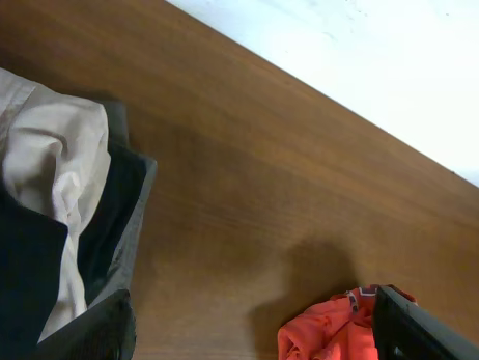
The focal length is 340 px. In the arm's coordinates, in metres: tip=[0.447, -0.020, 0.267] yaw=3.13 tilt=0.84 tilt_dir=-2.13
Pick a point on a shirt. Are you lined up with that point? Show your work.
Shirt: pixel (322, 334)
Where the gripper would land if lowered straight down: (118, 279)
Offset right in the image ≈ 0.237 m
Offset up in the image ≈ -0.065 m
Image right, in the arm's axes = (cos(yaw), sin(yaw)) = (cos(3.13), sin(3.13)) = (-1.000, 0.012)
Image up, in the arm's axes = (-sin(yaw), cos(yaw)) = (-0.012, -1.000)
Move = offset right × image right + offset up × image up = 0.237 × (-1.000, 0.012) + (-0.065) × (-0.012, -1.000) = (-0.236, 0.068) m
Target = tip + move = (0.447, -0.020) + (-0.236, 0.068) = (0.211, 0.048) m
Length of the move = √((-0.236)² + 0.068²) = 0.246 m
Lined up (within 0.02 m)? 0.246 ≥ 0.02, so no
